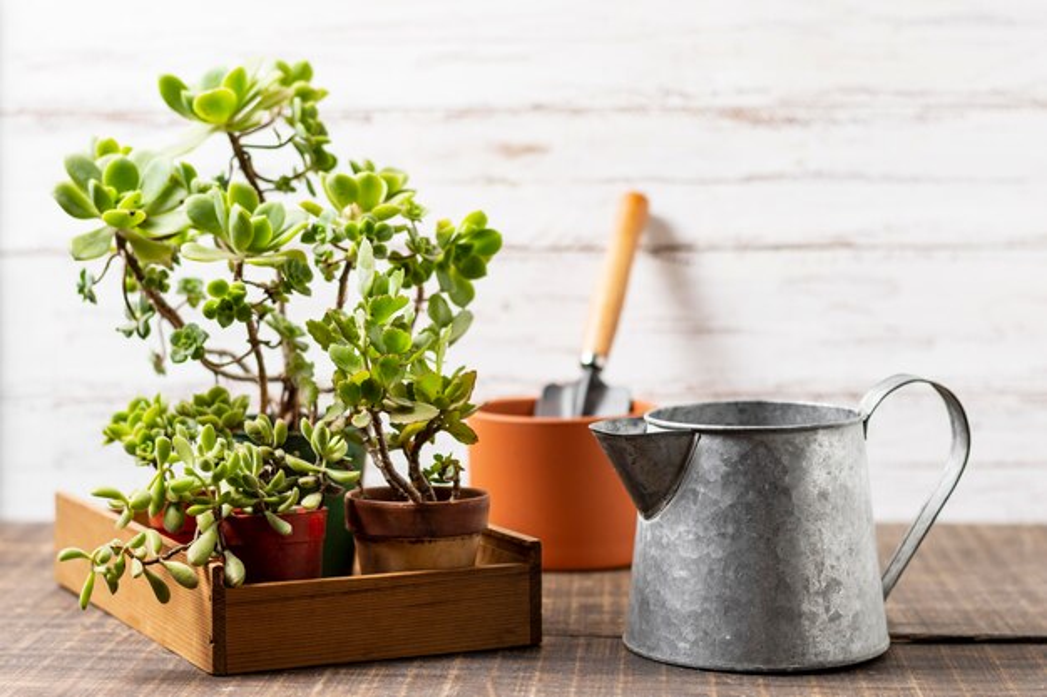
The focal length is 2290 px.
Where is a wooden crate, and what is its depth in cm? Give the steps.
Position in the image: (320, 607)
Edge pixels: (56, 577), (541, 614)
Size in the image = √((541 − 56)² + (614 − 577)²) = 486 px
Physical size ≈ 30.2 cm
Depth = focal length × physical size ÷ size in the image = 2290 × 30.2 ÷ 486 = 142.3 cm
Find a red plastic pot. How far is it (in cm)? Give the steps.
Position in the image: (276, 545)
Edge pixels: (226, 544), (321, 547)
Size in the image = √((321 − 226)² + (547 − 544)²) = 95 px
Physical size ≈ 5.9 cm
Depth = focal length × physical size ÷ size in the image = 2290 × 5.9 ÷ 95 = 142.2 cm
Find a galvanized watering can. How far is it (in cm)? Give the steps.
Position in the image: (761, 532)
Edge pixels: (634, 565), (959, 478)
Size in the image = √((959 − 634)² + (565 − 478)²) = 336 px
Physical size ≈ 20.4 cm
Depth = focal length × physical size ÷ size in the image = 2290 × 20.4 ÷ 336 = 139.0 cm
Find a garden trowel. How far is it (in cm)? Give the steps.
Position in the image: (602, 326)
Edge pixels: (577, 415), (638, 194)
Size in the image = √((638 − 577)² + (415 − 194)²) = 229 px
Physical size ≈ 18.4 cm
Depth = focal length × physical size ÷ size in the image = 2290 × 18.4 ÷ 229 = 184.0 cm
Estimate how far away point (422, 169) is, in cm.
198.5
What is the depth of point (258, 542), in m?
1.403
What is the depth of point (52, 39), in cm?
202.8
